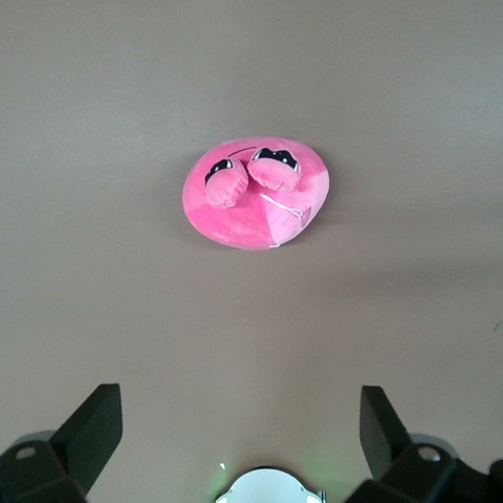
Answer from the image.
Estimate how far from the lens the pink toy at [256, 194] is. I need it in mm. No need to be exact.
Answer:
Roughly 467 mm.
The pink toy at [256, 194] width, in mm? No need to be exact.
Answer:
Something like 187 mm.
